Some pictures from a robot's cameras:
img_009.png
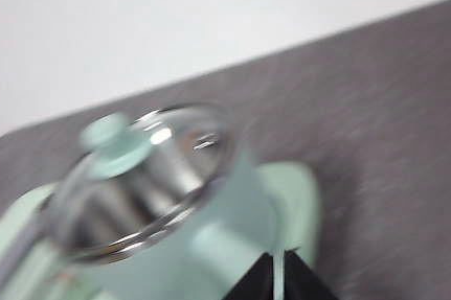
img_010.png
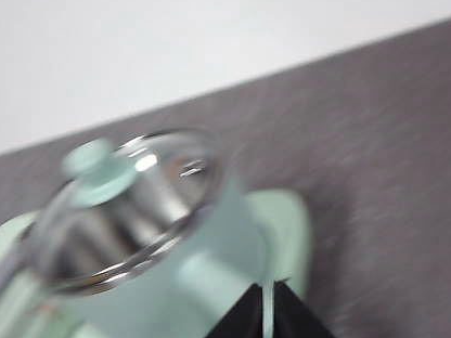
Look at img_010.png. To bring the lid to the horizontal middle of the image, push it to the right.
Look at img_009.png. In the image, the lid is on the left.
